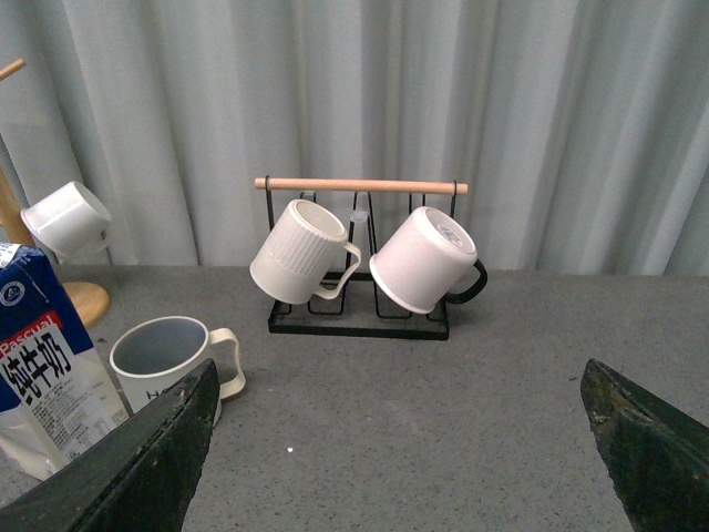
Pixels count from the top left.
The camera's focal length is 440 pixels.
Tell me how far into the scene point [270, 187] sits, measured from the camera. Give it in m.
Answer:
0.523
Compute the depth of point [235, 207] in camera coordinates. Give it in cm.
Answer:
66.1
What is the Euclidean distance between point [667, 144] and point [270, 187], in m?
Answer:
0.549
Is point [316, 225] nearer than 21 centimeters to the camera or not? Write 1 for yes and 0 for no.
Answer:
0
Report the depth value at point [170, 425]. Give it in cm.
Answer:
7.6
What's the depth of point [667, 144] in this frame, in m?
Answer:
0.610
